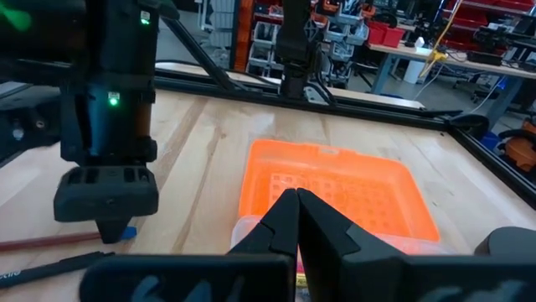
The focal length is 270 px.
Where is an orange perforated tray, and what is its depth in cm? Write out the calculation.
Position in the image: (335, 189)
Edge pixels: (244, 177), (422, 198)
Size in the image = √((422 − 244)² + (198 − 177)²) = 179 px
Actual size ≈ 21.8 cm
Depth = focal length × actual size ÷ size in the image = 270 × 21.8 ÷ 179 = 32.9 cm
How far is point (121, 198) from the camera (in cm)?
16.4
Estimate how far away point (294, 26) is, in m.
0.485
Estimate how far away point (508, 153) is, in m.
2.210
